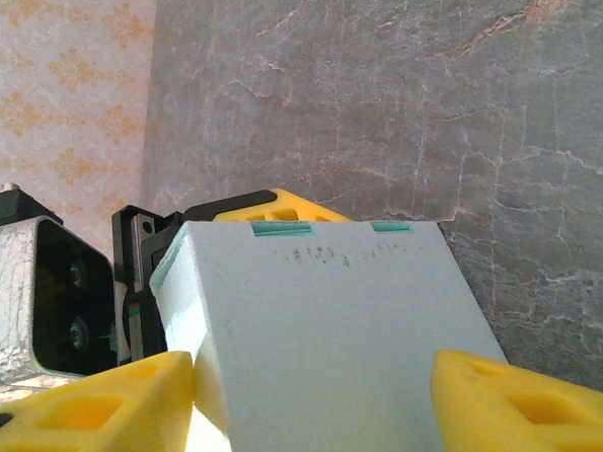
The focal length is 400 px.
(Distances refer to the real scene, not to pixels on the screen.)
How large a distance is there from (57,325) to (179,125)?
14.95 inches

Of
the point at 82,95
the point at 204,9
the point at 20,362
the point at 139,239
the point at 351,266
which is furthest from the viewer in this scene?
the point at 82,95

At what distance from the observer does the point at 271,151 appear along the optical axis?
10.65 inches

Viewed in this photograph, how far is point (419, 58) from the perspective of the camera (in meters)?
0.161

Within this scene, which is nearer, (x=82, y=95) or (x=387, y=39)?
(x=387, y=39)

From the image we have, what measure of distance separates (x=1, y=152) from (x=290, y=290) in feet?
2.020

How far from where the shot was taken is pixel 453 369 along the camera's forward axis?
0.081 metres

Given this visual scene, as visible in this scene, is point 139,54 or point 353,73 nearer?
point 353,73

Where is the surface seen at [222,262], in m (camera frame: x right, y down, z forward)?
(-0.020, 0.009, 0.101)

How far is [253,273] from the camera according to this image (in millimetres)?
103

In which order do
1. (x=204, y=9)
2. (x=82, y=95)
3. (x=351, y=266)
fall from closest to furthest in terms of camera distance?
(x=351, y=266)
(x=204, y=9)
(x=82, y=95)

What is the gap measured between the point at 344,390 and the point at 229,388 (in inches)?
1.11

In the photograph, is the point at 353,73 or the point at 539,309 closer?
the point at 539,309

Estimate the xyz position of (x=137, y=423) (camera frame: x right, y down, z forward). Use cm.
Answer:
(-2.7, 3.2, 6.6)

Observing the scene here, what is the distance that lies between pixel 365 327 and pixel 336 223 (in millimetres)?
34

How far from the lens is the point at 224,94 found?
338 mm

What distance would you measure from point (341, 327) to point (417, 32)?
0.417ft

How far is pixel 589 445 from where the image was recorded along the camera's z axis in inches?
2.27

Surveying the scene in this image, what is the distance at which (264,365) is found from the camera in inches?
3.56

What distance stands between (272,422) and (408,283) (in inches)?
2.48

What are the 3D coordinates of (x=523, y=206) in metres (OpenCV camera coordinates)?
(0.073, -0.006, 0.127)

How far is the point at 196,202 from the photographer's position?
0.407 metres

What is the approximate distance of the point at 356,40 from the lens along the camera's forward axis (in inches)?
7.63
